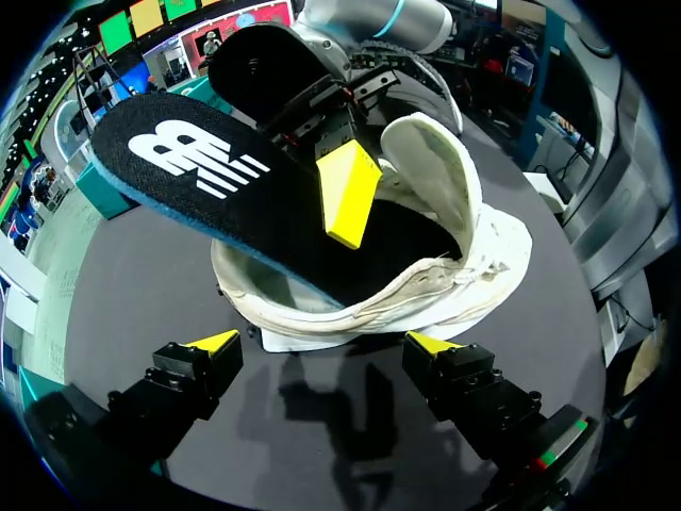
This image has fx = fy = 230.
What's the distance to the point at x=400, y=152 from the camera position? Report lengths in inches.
approximately 4.4in
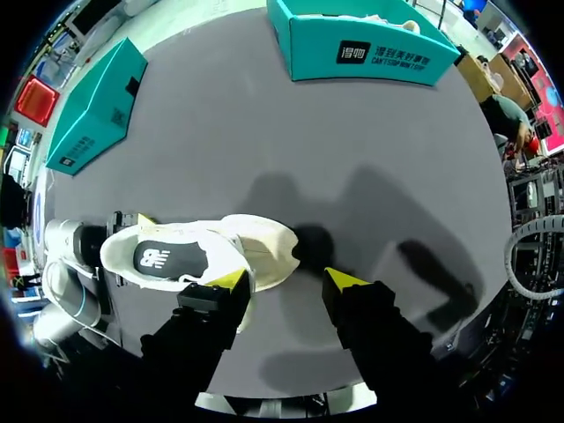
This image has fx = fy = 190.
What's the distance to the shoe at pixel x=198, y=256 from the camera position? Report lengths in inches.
approximately 9.4in
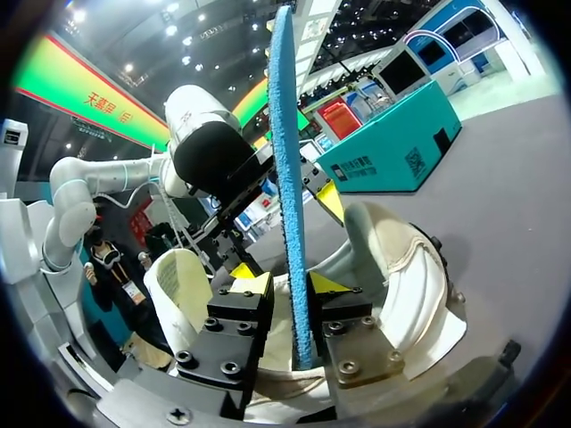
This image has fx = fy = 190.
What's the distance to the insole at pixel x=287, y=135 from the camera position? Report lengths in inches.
approximately 2.7in
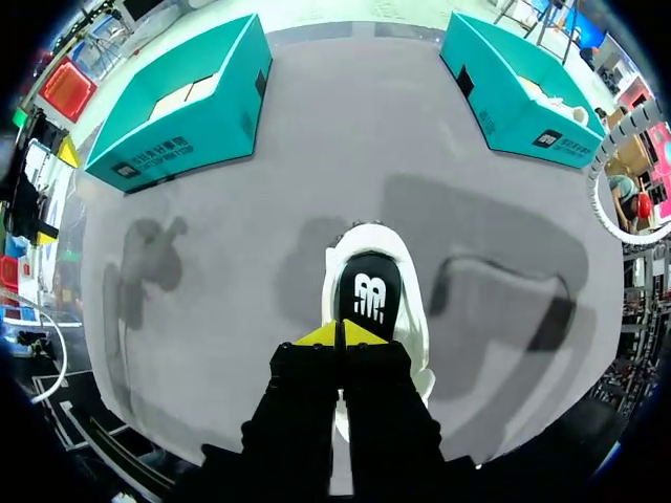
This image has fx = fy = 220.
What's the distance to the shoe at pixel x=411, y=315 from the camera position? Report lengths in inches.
approximately 7.0in
